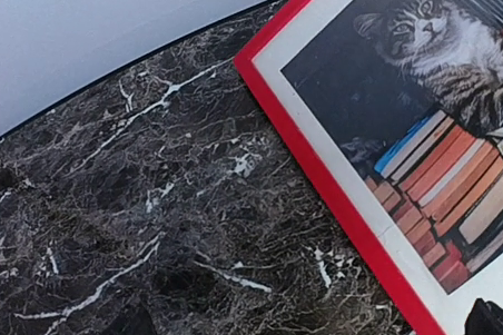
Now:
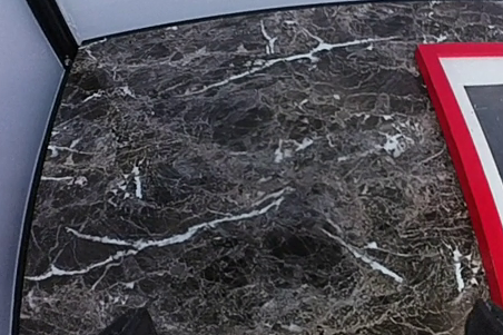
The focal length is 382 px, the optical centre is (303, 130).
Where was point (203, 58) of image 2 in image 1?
[78, 133]
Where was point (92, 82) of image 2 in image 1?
[2, 183]
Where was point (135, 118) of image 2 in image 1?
[38, 205]
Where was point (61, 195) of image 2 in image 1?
[4, 288]
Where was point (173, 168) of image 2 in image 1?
[74, 241]
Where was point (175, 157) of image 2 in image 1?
[74, 231]
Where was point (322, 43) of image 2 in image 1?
[171, 86]
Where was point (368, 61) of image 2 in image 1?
[213, 90]
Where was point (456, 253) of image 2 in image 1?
[317, 252]
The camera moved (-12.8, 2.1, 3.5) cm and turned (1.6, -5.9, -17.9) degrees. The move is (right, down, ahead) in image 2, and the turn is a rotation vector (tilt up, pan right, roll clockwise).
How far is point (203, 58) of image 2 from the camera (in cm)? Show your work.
In image 1: (78, 133)
Lens distortion: too large to triangulate
Depth ≈ 46.9 cm
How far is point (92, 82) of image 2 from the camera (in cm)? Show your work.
In image 1: (2, 183)
Lens distortion: too large to triangulate
Depth ≈ 45.3 cm
